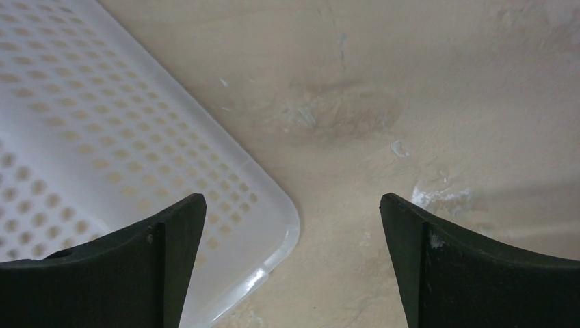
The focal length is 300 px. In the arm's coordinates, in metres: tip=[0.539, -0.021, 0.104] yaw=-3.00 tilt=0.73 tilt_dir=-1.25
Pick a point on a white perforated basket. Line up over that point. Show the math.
White perforated basket: pixel (102, 137)
Spot straight below the gripper: (310, 170)
Gap right in the image ≈ -0.173 m
Gap up in the image ≈ 0.025 m
Image right, in the arm's axes = (cos(yaw), sin(yaw)) = (cos(-3.00), sin(-3.00)) = (-0.990, -0.141)
Image up, in the arm's axes = (-sin(yaw), cos(yaw)) = (0.141, -0.990)
Move = gap right × image right + gap up × image up = -0.173 × (-0.990, -0.141) + 0.025 × (0.141, -0.990) = (0.175, 0.000) m
Goal = tip + move = (0.539, -0.021) + (0.175, 0.000) = (0.714, -0.021) m
Length of the move = √(0.175² + 0.000²) = 0.175 m
Lined up before moving (within 0.02 m)? 0.175 ≥ 0.02, so no
